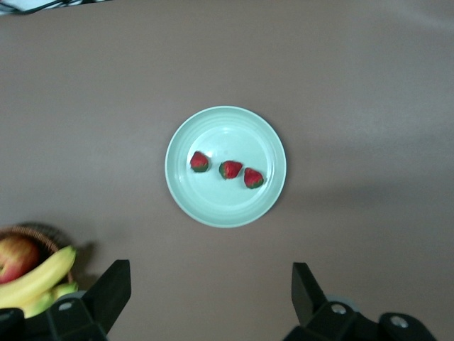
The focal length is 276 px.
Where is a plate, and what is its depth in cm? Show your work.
Location: (226, 206)
Edge pixels: (182, 210), (268, 124)
Size in the image = √((268 - 182)² + (210 - 124)²) = 122 px
Actual size ≈ 20.0 cm
Distance from the camera = focal length × actual size / size in the image = 276 × 20.0 / 122 = 45.2 cm
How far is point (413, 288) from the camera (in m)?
0.470
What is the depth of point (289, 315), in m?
0.489
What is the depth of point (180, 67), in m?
0.467
